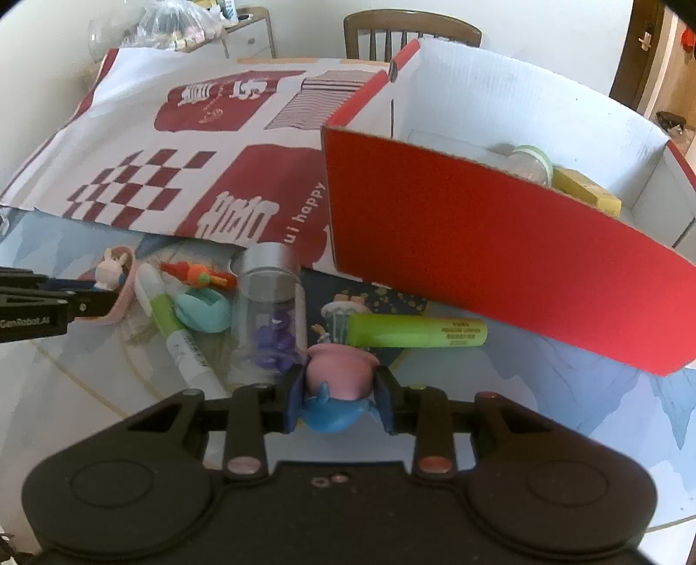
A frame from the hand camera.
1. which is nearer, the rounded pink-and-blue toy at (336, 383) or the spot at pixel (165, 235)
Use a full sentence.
The nearer to the camera, of the rounded pink-and-blue toy at (336, 383) and the spot at pixel (165, 235), is the rounded pink-and-blue toy at (336, 383).
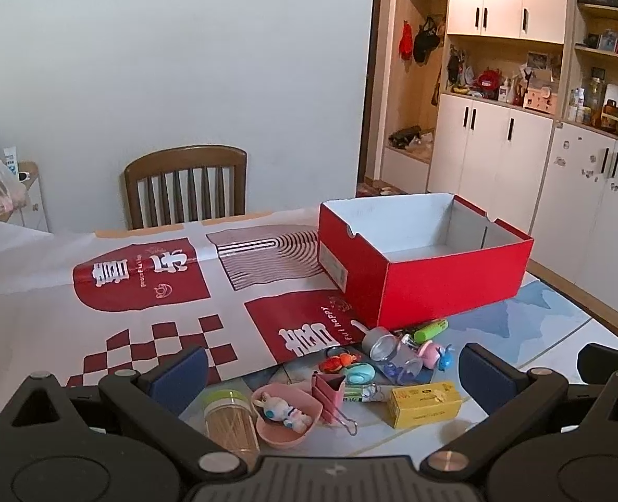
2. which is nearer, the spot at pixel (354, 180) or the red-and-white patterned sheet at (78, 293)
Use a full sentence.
The nearer to the camera, of the spot at pixel (354, 180) and the red-and-white patterned sheet at (78, 293), is the red-and-white patterned sheet at (78, 293).
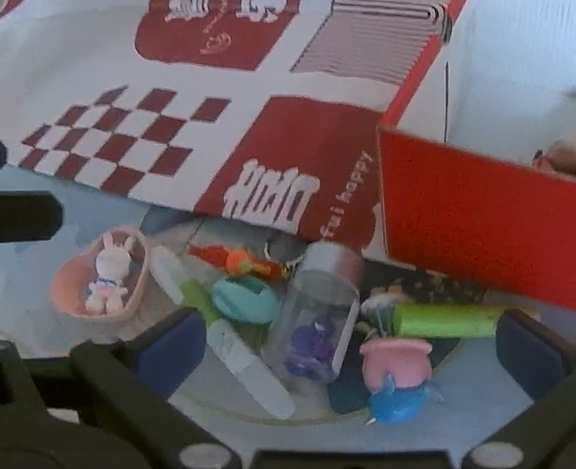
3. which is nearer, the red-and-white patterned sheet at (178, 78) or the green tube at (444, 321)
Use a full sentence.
The nearer to the camera, of the red-and-white patterned sheet at (178, 78) and the green tube at (444, 321), is the green tube.
